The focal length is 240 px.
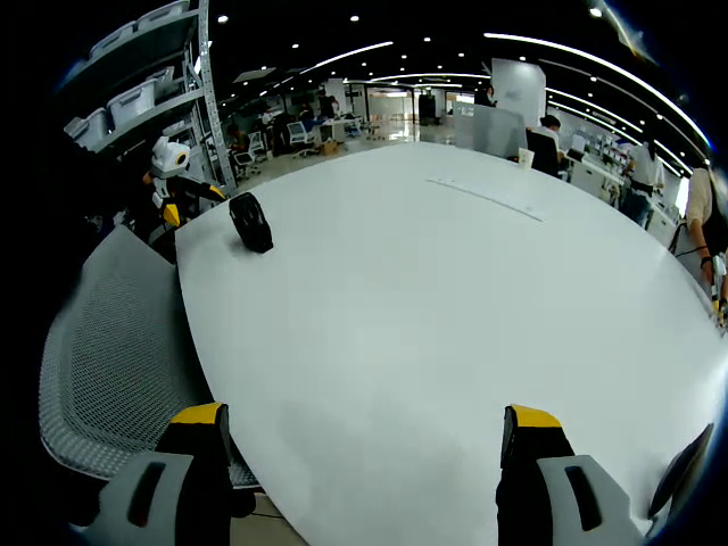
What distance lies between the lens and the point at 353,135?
168.89 inches

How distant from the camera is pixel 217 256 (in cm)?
35.6

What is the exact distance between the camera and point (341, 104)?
4.38 metres

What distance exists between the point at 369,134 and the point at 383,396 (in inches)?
212.19

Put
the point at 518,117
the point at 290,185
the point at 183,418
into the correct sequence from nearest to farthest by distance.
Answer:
the point at 183,418
the point at 290,185
the point at 518,117

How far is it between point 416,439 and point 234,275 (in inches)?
12.11

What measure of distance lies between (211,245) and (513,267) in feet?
1.70

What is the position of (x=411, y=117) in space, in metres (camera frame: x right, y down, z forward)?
(1.041, -4.012, 4.538)

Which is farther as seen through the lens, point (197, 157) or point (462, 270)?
point (197, 157)

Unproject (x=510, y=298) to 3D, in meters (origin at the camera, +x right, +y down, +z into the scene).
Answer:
(0.167, 0.011, 0.246)

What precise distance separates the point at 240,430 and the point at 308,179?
0.60 m

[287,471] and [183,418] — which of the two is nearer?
[183,418]

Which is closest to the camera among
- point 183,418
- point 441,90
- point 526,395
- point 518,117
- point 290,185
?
point 183,418

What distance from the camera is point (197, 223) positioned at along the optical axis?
502mm

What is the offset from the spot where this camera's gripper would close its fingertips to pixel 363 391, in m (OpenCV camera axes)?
(-0.007, 0.024, 0.062)

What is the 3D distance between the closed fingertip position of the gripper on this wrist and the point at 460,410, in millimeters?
90

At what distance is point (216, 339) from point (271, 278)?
0.357 ft

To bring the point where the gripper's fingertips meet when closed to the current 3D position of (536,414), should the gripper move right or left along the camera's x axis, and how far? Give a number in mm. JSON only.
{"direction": "right", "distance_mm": 71}

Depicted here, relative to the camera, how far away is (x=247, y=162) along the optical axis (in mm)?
3640

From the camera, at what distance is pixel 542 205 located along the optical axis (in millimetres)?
428

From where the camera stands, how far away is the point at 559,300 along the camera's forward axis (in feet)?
0.77

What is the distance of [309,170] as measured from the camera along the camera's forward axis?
2.135 feet

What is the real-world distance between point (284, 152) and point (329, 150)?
108.4 centimetres

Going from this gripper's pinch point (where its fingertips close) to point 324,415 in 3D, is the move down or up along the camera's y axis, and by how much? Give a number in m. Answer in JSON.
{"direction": "down", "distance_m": 0.040}

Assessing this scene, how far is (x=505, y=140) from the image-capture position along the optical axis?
37.32 inches

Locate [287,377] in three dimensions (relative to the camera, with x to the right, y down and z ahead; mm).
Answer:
(-72, 80, 199)
